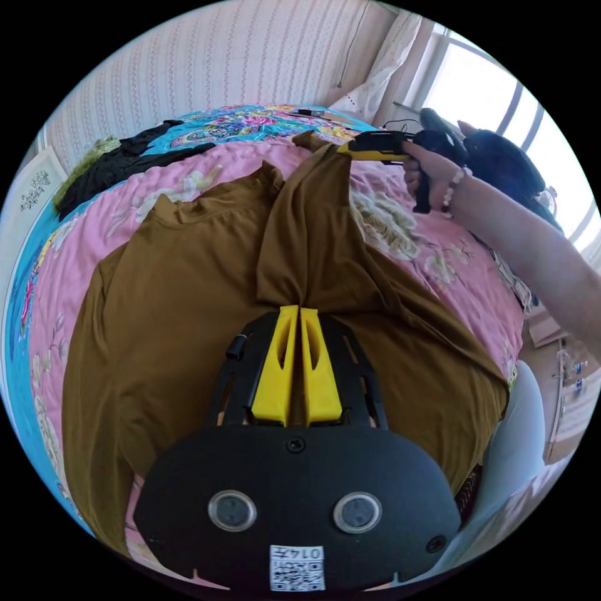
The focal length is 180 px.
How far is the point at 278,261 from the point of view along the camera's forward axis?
0.197 metres

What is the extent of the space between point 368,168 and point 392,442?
540 mm

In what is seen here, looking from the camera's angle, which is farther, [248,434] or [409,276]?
[409,276]

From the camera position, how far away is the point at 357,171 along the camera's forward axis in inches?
13.51

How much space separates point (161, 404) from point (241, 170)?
1.256 feet

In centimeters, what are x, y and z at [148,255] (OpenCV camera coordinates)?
(-19.4, -6.4, 16.3)

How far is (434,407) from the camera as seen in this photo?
154mm

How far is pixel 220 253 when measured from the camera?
0.618 ft

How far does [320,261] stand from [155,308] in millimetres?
197

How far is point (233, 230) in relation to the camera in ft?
0.669

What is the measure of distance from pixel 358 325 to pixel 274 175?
0.275 meters

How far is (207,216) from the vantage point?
204 millimetres

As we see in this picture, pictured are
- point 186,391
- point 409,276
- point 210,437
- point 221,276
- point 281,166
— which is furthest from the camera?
point 281,166

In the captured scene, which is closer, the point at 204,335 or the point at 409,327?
the point at 204,335

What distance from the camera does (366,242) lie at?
25.9cm

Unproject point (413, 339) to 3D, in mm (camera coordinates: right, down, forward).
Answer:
(134, 40, 190)

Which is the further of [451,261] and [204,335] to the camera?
[451,261]

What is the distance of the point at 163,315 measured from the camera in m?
0.147

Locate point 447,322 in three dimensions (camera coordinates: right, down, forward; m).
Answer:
(0.204, 0.021, 0.199)

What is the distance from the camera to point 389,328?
19.4 centimetres

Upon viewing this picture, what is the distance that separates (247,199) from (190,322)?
19.6cm

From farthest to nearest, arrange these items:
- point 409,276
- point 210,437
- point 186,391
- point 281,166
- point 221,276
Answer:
1. point 281,166
2. point 409,276
3. point 221,276
4. point 186,391
5. point 210,437

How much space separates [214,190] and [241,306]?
22.3 centimetres
